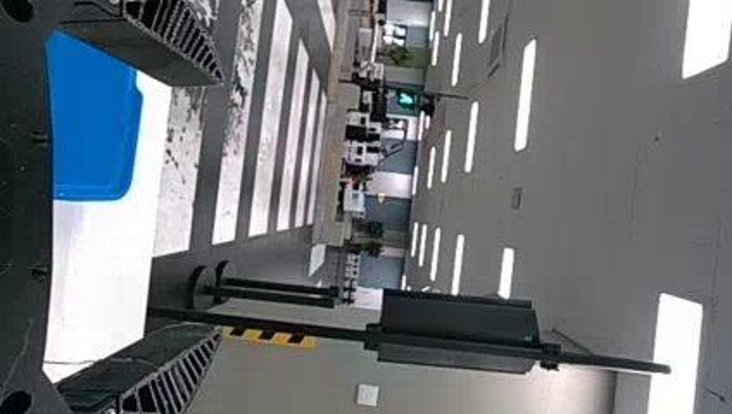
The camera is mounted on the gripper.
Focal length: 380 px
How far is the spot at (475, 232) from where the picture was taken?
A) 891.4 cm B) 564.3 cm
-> B) 564.3 cm
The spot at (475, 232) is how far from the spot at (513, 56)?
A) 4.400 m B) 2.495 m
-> B) 2.495 m
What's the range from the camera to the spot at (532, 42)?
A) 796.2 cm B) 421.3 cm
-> B) 421.3 cm
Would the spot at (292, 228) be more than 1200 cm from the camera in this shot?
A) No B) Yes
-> A) No
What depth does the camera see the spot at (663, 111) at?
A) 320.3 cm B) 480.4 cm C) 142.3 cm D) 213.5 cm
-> D) 213.5 cm
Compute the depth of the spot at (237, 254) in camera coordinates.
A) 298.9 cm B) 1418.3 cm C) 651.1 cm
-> A) 298.9 cm
